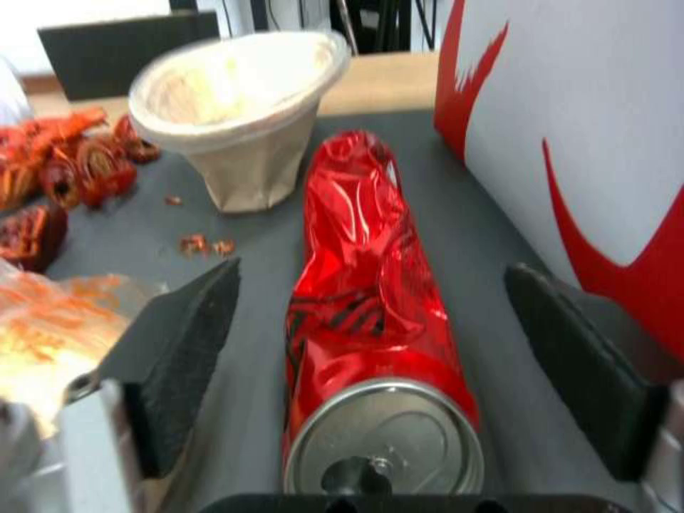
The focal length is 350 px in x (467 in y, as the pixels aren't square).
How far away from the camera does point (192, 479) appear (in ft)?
0.402

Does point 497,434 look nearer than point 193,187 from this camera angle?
Yes

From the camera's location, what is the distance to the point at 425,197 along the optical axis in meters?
0.229

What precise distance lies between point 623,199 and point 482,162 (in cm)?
10.2

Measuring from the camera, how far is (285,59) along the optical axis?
0.319 m

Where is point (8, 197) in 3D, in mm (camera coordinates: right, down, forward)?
(-256, -34, 263)

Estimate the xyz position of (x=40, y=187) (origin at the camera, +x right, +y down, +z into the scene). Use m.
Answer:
(-0.241, -0.041, 0.273)

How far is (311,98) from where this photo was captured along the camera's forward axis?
8.40 inches

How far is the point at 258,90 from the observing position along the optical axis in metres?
0.321

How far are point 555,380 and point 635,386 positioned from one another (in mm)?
28

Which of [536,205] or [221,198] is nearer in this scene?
[536,205]

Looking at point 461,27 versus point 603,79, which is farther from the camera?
point 461,27

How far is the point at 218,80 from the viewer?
31.4cm

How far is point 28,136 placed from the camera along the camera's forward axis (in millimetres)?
286

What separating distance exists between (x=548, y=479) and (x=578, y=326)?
0.047 meters

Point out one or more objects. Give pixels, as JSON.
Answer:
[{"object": "bowl", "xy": [242, 115]}, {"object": "red can", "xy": [363, 292]}]

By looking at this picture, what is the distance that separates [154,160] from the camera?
310 millimetres

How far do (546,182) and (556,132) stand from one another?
1.9 centimetres
